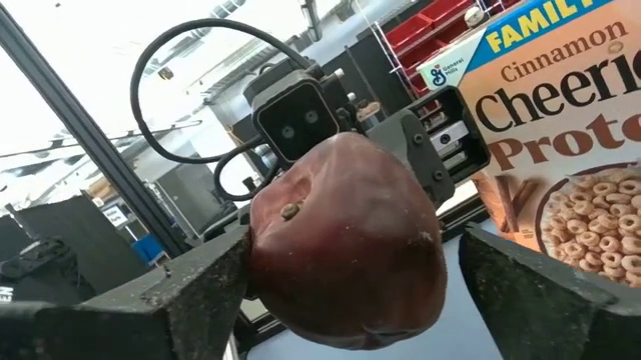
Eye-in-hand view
For the arm to point straight at the fruit, its up/down shift in the gripper's own frame is 1.3 centimetres up.
The lateral shift required before the jaws line up with the fruit is 0.4 centimetres to the left.
